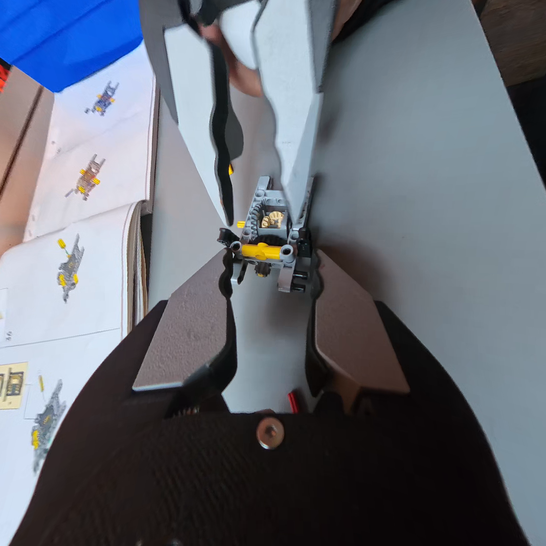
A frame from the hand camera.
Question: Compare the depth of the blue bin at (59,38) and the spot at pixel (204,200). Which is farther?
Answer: the blue bin at (59,38)

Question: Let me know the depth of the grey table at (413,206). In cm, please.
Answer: 14.1 cm

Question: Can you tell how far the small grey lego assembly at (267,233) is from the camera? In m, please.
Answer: 0.149 m

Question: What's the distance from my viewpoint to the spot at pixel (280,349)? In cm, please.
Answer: 14.4 cm

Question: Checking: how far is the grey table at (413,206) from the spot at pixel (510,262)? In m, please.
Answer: 0.055 m

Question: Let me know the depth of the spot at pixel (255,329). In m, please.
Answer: 0.154 m

